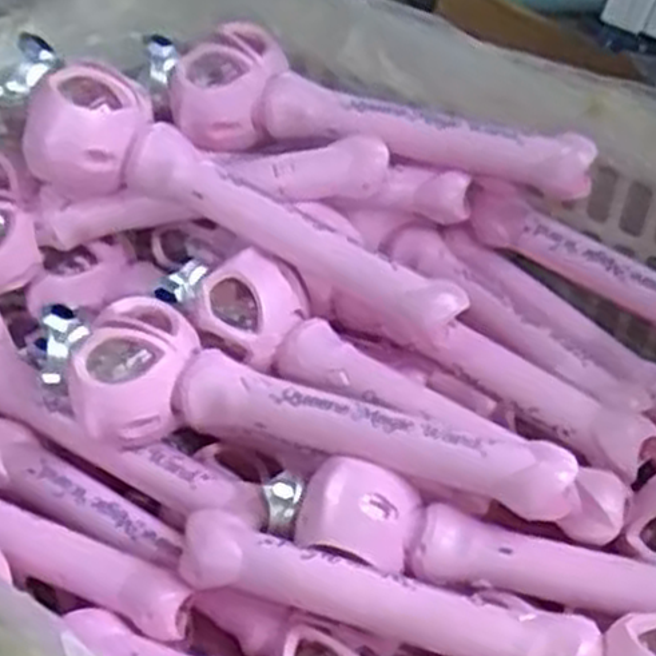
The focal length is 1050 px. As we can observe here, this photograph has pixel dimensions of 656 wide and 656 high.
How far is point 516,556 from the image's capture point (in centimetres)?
65.0

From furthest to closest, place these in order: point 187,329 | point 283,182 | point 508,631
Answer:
point 283,182
point 187,329
point 508,631

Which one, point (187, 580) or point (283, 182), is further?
point (283, 182)

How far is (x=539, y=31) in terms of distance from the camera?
3.260ft

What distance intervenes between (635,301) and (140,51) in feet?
1.451

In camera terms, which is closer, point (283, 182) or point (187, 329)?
point (187, 329)

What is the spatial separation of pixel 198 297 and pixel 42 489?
171mm

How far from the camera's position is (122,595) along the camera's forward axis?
0.672 meters

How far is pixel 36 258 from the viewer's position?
2.643 ft

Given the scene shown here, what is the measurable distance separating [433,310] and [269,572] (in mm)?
214

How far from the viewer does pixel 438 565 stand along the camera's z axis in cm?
65.8

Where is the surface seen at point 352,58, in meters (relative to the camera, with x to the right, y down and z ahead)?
(0.020, -0.216, 0.869)

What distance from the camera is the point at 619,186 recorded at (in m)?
0.837

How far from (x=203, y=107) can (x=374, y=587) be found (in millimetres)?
413

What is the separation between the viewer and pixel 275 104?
84.6 centimetres

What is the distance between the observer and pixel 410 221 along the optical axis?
88.1 cm

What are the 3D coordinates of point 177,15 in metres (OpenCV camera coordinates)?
(-0.124, -0.257, 0.905)

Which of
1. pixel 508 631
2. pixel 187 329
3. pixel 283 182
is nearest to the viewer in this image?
pixel 508 631

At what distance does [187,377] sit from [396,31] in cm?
35.8

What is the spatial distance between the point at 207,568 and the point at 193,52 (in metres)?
0.412

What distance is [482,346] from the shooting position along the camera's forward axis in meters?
0.756

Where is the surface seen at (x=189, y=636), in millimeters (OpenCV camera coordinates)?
(-94, 209, 703)

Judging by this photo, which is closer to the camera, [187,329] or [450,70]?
[187,329]
